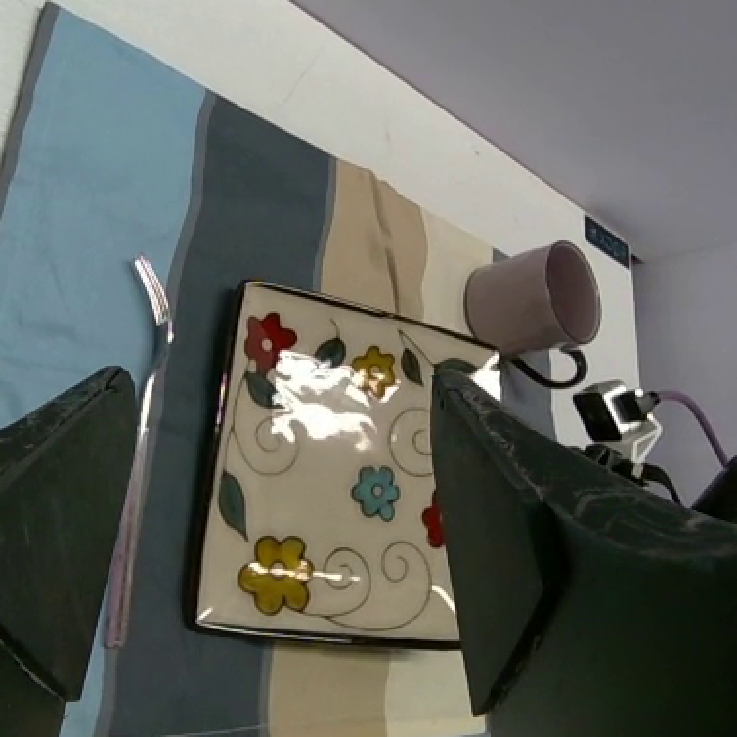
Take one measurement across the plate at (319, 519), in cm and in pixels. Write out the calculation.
Actual size: about 21.6 cm
Edge pixels: (319, 637), (372, 309)
Size in the image = sqrt((372 - 319)^2 + (637 - 309)^2) = 332 px
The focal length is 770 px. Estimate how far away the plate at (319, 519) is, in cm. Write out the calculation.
Depth = focal length * actual size / size in the image = 770 * 21.6 / 332 = 50.1 cm
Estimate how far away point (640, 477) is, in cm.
53.2
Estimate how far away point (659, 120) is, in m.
0.709
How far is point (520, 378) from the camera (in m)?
0.707
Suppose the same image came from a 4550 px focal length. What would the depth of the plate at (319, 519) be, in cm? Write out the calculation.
Depth = focal length * actual size / size in the image = 4550 * 21.6 / 332 = 296.0 cm
